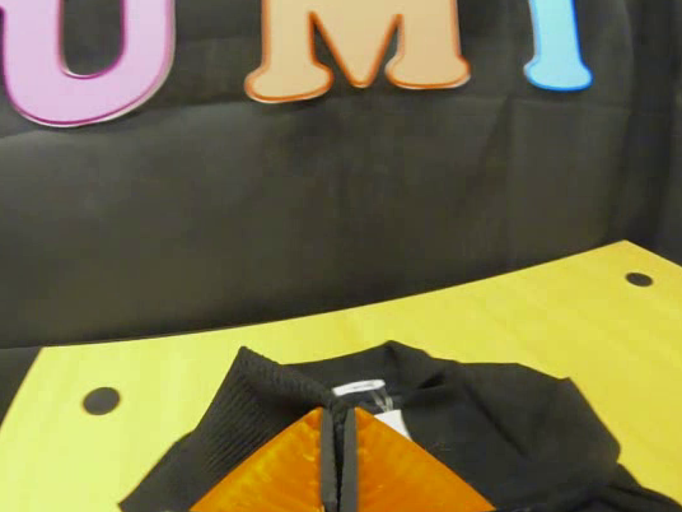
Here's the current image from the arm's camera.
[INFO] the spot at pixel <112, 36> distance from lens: 38.0 centimetres.
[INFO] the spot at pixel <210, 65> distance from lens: 42.4 centimetres.
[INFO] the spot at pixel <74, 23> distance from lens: 35.6 centimetres.
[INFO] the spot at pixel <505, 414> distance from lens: 33.6 centimetres.
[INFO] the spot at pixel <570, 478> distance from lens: 23.7 centimetres.
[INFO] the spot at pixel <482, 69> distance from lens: 50.9 centimetres.
